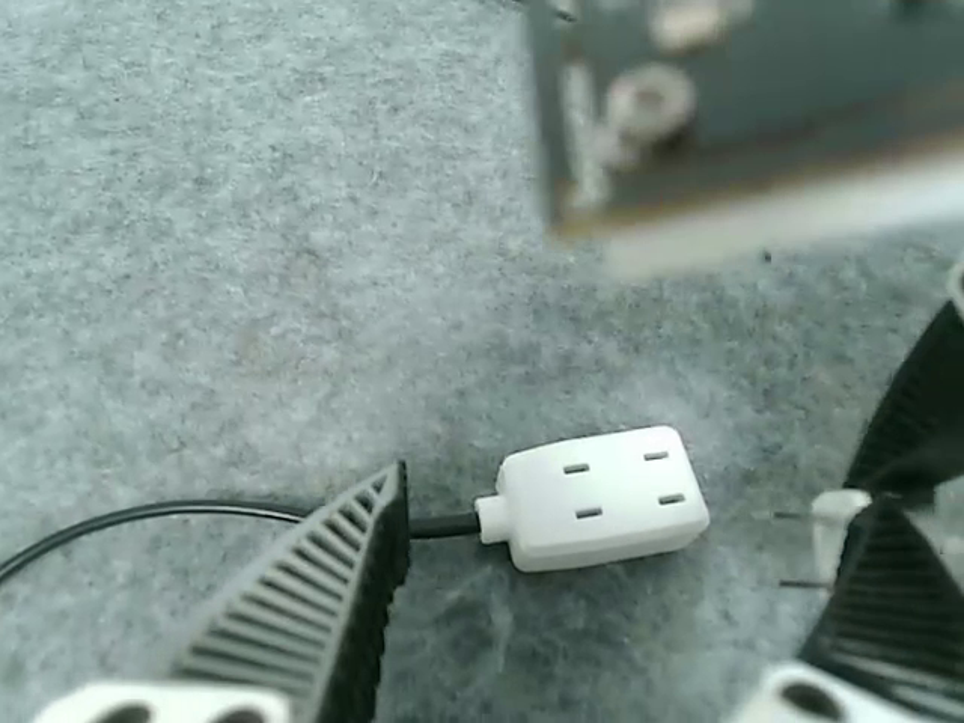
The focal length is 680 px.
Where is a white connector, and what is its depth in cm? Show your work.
Position in the image: (607, 497)
Edges: (479, 520), (696, 482)
Apparent span = sqrt((696 - 479)^2 + (520 - 482)^2) = 220 px
Real span ≈ 5.6 cm
Distance = focal length * real span / apparent span = 680 * 5.6 / 220 = 17.3 cm
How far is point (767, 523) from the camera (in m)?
0.192
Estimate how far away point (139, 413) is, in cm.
18.4
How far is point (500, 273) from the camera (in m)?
0.225
